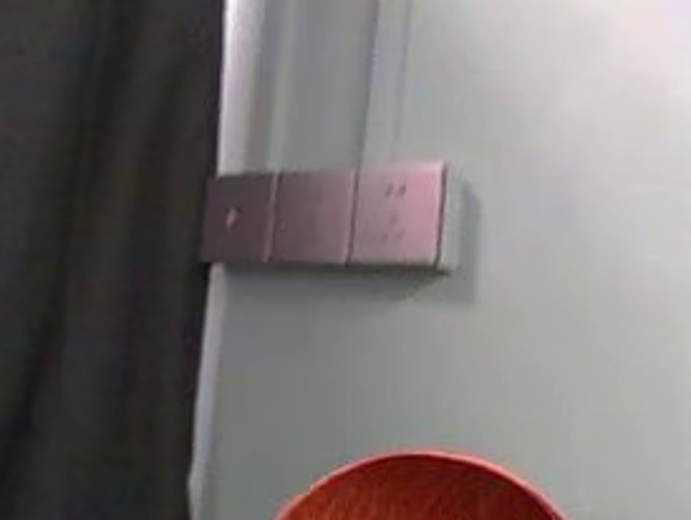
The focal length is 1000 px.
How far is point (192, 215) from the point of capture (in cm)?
94.7

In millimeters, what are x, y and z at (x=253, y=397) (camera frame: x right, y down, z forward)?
(-86, 128, 940)

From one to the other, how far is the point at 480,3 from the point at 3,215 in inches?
17.83

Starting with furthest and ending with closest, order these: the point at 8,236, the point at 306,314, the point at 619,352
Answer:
the point at 306,314
the point at 8,236
the point at 619,352

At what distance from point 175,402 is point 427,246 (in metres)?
0.291

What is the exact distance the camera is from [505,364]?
811 mm

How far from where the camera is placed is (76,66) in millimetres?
887

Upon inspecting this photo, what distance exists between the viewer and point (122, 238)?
91.5 cm

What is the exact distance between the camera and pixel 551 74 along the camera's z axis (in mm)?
822

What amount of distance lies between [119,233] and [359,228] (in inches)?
8.92

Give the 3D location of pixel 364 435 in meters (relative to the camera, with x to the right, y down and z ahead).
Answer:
(0.017, 0.152, 0.871)

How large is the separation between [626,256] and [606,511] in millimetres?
193

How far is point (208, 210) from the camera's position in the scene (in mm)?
950

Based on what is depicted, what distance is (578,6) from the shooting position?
2.681ft

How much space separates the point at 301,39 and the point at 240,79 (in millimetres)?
73

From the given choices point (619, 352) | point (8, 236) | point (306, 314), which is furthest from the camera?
point (306, 314)

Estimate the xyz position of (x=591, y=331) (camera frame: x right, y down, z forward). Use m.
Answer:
(0.192, 0.056, 0.777)

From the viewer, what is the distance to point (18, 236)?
86.0 centimetres

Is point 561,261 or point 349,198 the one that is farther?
point 349,198

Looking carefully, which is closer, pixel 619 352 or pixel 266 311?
pixel 619 352

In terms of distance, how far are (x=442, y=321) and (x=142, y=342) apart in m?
0.280

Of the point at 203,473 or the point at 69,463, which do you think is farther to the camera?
the point at 203,473

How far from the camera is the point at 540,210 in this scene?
812 mm
